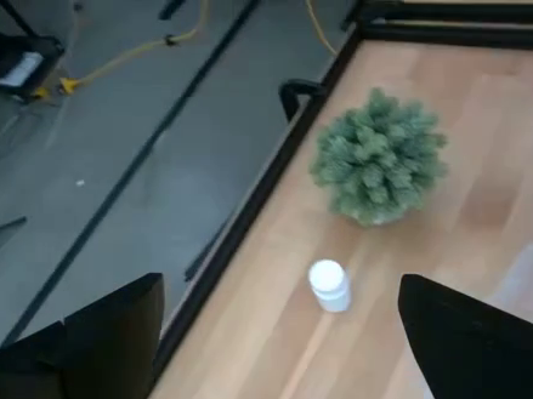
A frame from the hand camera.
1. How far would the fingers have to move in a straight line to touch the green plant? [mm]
339
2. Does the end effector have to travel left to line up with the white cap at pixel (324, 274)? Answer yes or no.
no
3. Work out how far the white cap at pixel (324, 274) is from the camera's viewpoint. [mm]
418
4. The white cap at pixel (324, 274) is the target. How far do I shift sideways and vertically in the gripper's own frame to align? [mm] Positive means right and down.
(86, 140)
